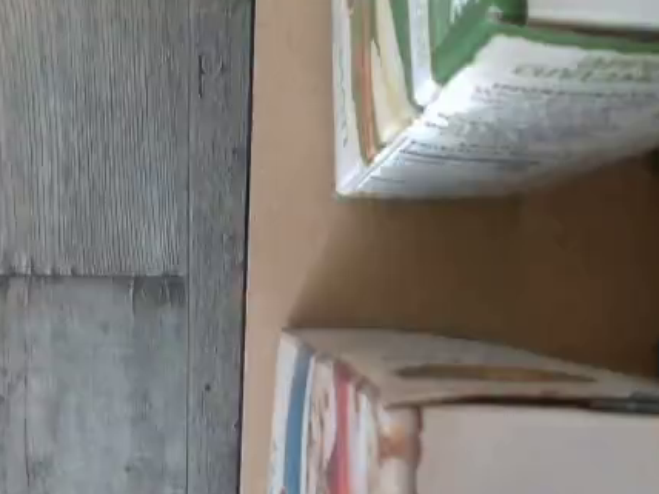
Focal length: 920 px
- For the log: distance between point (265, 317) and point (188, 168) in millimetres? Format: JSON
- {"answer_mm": 105}
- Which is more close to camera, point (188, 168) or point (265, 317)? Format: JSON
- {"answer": "point (265, 317)"}
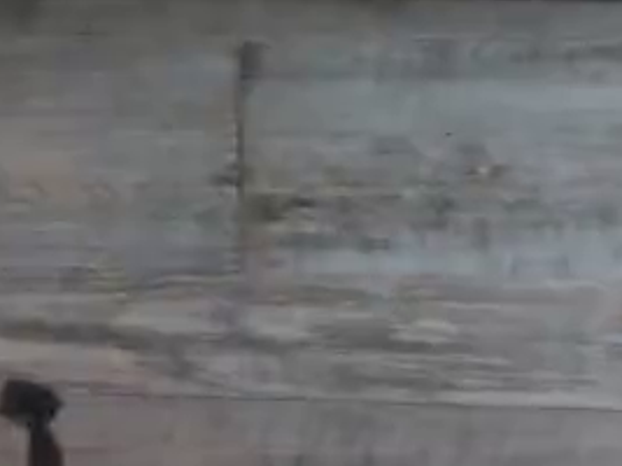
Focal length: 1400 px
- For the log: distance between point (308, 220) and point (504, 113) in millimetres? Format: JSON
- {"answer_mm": 124}
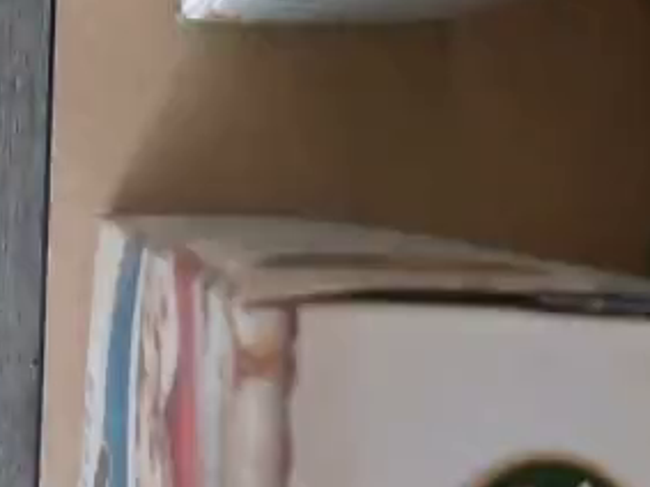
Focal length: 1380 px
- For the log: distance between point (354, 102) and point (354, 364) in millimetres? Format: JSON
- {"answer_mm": 205}
